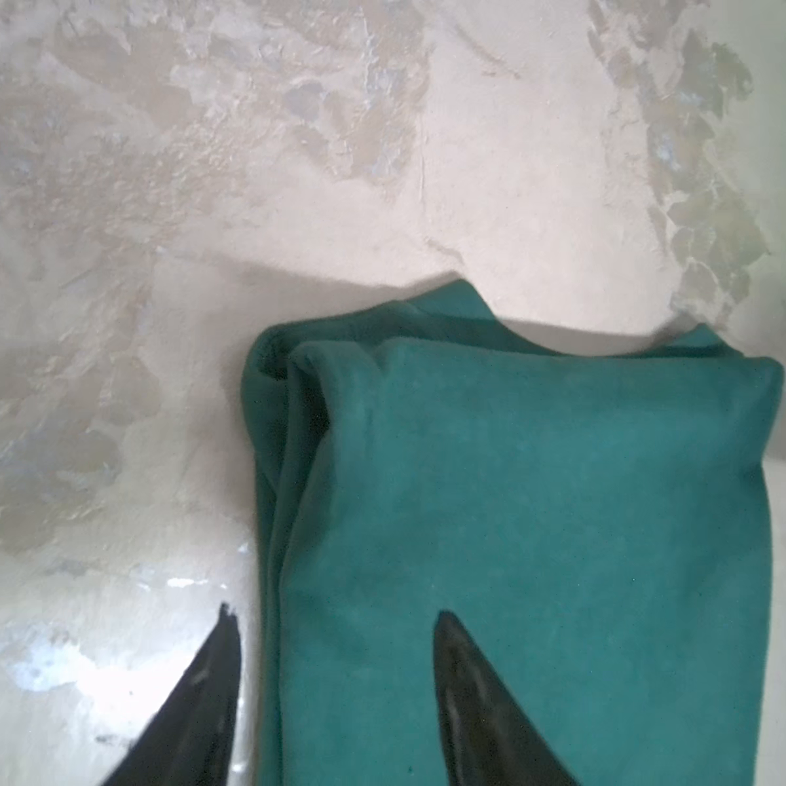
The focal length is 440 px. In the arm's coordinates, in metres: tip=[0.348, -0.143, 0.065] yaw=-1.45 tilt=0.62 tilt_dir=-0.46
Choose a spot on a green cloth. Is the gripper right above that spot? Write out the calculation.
Green cloth: pixel (486, 476)
Going straight down, the gripper lands at: (289, 572)
Error right in the image ≈ 0.065 m
Error up in the image ≈ 0.022 m
Image right, in the arm's axes = (cos(yaw), sin(yaw)) = (cos(-1.45), sin(-1.45)) = (0.121, -0.993)
Image up, in the arm's axes = (-sin(yaw), cos(yaw)) = (0.993, 0.121)
Move = error right * image right + error up * image up = 0.065 * (0.121, -0.993) + 0.022 * (0.993, 0.121) = (0.030, -0.062) m
New position = tip + move = (0.348, -0.143) + (0.030, -0.062) = (0.378, -0.205) m
Distance to move = sqrt(0.030^2 + (-0.062)^2) = 0.069 m
Lined up (within 0.02 m)? 0.069 >= 0.02, so no
